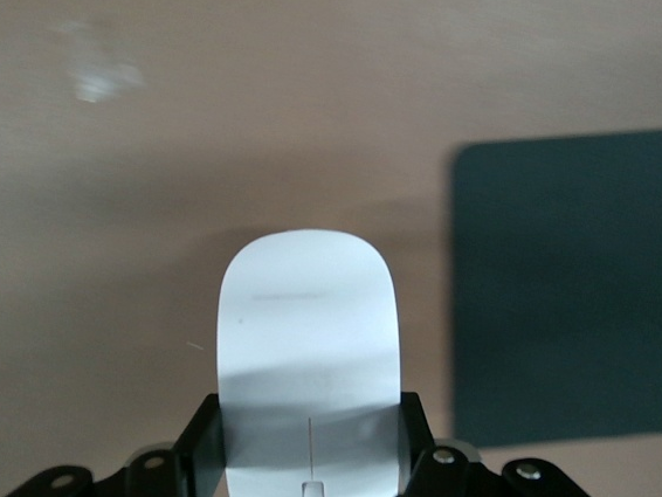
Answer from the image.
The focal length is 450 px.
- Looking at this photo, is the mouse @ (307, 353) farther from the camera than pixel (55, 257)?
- no
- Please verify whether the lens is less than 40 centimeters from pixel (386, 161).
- yes
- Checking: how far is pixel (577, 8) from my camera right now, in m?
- 0.180 meters or so.
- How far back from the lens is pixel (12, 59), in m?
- About 0.184 meters from the camera.
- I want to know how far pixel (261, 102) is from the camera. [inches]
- Depth: 7.5 inches.
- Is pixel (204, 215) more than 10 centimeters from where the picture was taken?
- yes
